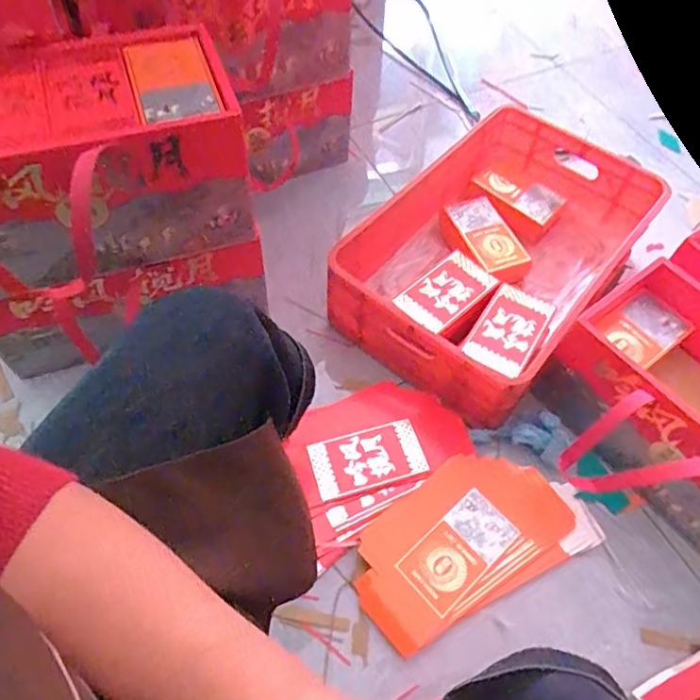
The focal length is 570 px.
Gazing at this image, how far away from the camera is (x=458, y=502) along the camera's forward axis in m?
0.793

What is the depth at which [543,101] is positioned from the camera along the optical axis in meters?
1.456

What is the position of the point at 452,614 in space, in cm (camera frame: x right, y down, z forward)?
(12.9, 33.5, 72.4)

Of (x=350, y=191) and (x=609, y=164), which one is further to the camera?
(x=350, y=191)

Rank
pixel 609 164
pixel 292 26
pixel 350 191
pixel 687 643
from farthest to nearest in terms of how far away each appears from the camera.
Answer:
pixel 350 191
pixel 609 164
pixel 292 26
pixel 687 643

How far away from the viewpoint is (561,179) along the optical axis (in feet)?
3.822

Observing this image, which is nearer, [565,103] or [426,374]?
[426,374]

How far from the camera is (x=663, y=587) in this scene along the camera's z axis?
2.554 feet

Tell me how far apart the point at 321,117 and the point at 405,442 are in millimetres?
696

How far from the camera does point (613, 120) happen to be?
1449 millimetres

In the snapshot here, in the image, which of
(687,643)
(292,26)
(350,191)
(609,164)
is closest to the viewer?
(687,643)

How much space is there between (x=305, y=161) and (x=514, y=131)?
16.87 inches

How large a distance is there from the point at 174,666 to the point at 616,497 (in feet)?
2.531

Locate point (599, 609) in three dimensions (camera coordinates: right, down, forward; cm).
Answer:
(32.6, 34.0, 74.8)

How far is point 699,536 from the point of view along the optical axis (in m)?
0.781

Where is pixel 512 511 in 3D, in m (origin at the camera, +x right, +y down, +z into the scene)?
(0.227, 0.226, 0.799)

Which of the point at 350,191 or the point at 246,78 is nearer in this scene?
the point at 246,78

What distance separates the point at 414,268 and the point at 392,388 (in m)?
0.276

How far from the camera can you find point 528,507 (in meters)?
0.810

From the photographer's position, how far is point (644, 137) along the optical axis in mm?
1393

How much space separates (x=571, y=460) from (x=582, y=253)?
0.515 m

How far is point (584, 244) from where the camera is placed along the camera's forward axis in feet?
3.698

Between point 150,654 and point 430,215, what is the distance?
101.0 cm
